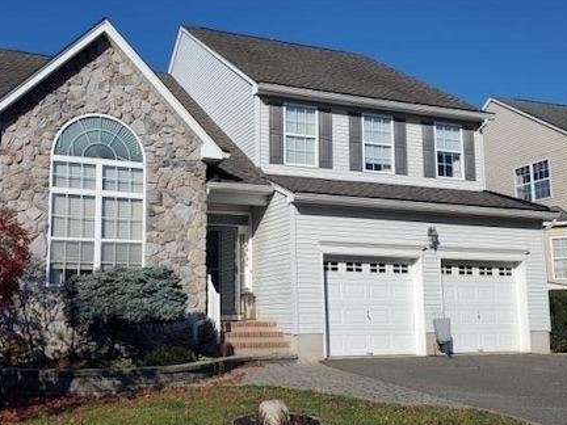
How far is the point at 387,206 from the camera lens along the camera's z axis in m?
15.4

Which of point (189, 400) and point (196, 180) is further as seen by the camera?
point (196, 180)

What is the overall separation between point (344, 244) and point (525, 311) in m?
5.46

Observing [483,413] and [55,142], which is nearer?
[483,413]

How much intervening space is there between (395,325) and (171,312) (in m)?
6.25

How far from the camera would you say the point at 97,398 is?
32.9 ft

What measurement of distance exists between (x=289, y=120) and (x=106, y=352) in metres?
7.84

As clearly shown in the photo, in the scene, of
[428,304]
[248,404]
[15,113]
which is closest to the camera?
[248,404]

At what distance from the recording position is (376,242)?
1543 centimetres

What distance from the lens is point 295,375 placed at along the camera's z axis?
11.9m

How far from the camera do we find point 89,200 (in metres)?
12.9

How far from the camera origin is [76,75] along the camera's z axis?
13.3 m

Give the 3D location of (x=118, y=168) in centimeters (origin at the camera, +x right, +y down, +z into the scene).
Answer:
(-344, -92, 1336)

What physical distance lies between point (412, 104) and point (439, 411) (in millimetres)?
10665

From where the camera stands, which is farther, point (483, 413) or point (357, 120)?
point (357, 120)

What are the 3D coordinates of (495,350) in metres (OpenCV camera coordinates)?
(5.32, 3.49, 16.58)

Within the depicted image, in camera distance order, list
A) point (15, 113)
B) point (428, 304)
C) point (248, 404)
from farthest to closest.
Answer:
point (428, 304)
point (15, 113)
point (248, 404)

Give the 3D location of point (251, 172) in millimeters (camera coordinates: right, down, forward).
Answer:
(-803, -992, 16022)

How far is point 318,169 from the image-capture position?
1699cm

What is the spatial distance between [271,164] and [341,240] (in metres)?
2.92

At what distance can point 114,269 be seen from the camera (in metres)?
11.8

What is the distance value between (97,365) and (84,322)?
1.11 meters

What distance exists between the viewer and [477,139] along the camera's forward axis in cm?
1911
